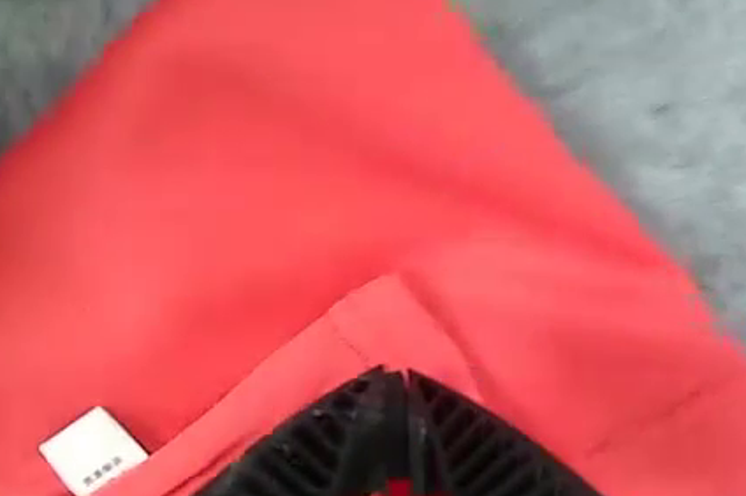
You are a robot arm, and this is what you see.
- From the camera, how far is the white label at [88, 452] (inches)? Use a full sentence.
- In this image, the depth of the white label at [88, 452] is roughly 7.6 in.
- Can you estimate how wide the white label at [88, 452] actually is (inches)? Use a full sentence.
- A gripper closing on the white label at [88, 452] needs an opening of about 0.8 in.
